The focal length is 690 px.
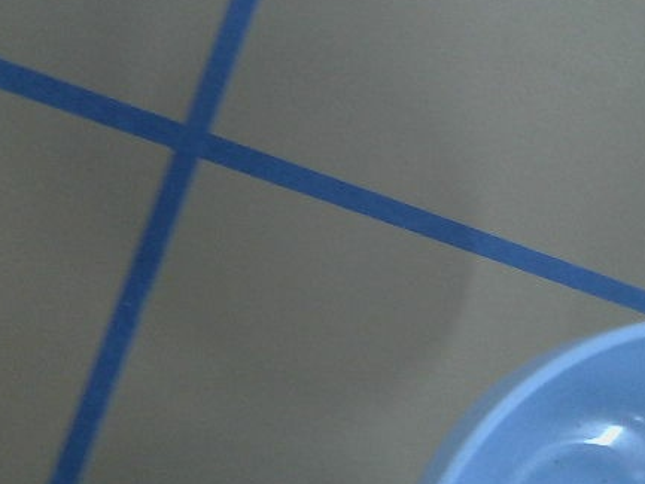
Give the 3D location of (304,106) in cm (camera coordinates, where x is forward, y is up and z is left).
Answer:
(26.8, 5.2, 0.7)

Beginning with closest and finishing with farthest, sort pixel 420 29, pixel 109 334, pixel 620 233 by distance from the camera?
1. pixel 109 334
2. pixel 420 29
3. pixel 620 233

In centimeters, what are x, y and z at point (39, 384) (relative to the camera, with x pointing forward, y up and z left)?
(24.9, -5.1, 10.1)

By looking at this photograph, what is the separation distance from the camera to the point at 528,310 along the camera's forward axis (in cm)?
29.3

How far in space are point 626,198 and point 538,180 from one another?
44mm

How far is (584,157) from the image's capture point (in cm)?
29.7

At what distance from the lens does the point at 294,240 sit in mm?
269

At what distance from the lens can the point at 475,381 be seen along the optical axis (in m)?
0.29

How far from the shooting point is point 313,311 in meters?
0.27

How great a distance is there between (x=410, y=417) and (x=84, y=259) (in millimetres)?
142

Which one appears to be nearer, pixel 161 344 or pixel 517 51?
pixel 161 344

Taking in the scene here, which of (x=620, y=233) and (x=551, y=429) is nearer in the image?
(x=551, y=429)

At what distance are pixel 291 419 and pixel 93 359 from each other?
78mm

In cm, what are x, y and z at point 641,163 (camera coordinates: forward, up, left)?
(30.4, 3.5, -14.2)

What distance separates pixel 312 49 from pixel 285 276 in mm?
88

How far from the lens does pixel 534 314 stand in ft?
0.96

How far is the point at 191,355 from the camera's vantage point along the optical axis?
10.27 inches

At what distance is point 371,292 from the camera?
0.28 meters

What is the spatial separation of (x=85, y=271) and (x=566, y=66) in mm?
212

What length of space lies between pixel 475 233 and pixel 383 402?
80 millimetres

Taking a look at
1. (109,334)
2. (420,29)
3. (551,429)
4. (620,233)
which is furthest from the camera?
(620,233)

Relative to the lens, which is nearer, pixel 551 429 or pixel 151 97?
pixel 551 429

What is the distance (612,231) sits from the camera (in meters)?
0.30
